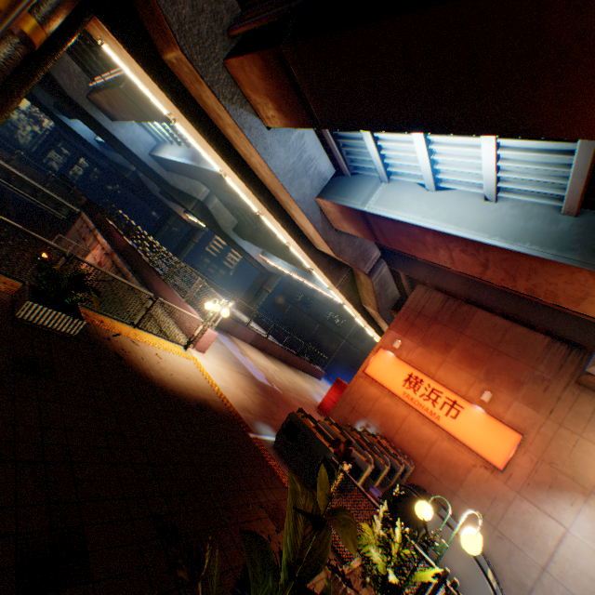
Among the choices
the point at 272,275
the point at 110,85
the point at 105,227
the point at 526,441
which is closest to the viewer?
the point at 526,441

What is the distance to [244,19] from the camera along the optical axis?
779cm

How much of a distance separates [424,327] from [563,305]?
24.3ft

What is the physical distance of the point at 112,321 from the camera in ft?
28.0

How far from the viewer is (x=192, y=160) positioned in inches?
814

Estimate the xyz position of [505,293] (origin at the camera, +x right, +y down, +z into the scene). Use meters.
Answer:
(9.85, -0.20, 14.11)

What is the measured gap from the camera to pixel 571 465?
10.5 metres

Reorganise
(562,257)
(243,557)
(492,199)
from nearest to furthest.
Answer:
(243,557) → (562,257) → (492,199)

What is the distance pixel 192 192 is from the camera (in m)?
30.4

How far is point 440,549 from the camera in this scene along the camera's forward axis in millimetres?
4922

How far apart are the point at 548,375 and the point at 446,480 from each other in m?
5.90

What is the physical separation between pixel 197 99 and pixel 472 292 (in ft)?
47.2

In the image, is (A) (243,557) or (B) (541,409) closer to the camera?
(A) (243,557)

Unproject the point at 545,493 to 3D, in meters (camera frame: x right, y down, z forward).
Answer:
(8.80, 6.95, 10.56)

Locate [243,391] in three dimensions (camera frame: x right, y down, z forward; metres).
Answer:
(-1.93, 3.35, 10.56)

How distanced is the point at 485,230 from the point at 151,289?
14.4 metres

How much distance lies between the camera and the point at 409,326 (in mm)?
15656

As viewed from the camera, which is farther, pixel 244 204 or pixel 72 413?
pixel 244 204

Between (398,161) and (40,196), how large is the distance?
31.8m

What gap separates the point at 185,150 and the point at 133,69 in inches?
591

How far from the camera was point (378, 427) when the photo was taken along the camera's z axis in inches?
562

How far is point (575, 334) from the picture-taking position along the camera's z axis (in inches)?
478

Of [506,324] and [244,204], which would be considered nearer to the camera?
[506,324]
